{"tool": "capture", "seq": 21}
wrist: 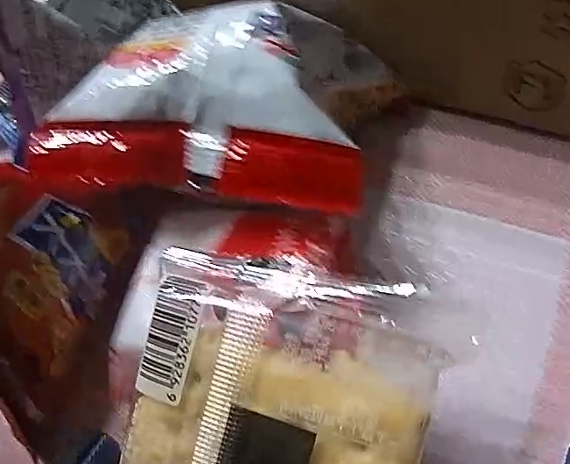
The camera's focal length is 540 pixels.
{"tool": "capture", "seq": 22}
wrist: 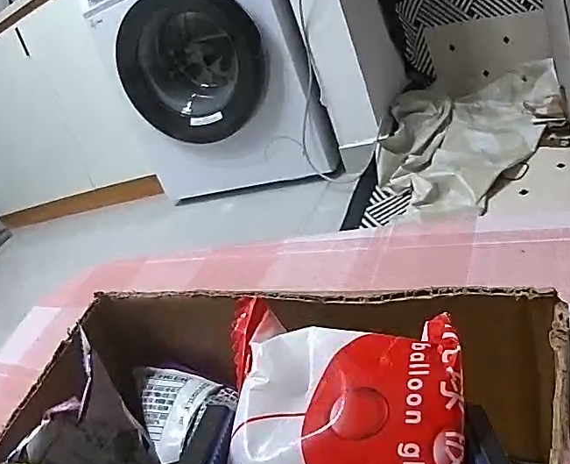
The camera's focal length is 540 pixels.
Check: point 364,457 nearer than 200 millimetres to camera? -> yes
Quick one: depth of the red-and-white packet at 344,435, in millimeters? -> 103
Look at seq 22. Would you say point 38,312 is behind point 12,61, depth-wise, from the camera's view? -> no
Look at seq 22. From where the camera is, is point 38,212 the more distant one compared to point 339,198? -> yes
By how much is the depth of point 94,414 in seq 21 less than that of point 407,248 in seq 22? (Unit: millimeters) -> 220
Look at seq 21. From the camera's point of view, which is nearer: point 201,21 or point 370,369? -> point 370,369
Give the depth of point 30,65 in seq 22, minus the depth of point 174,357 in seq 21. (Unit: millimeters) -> 1725
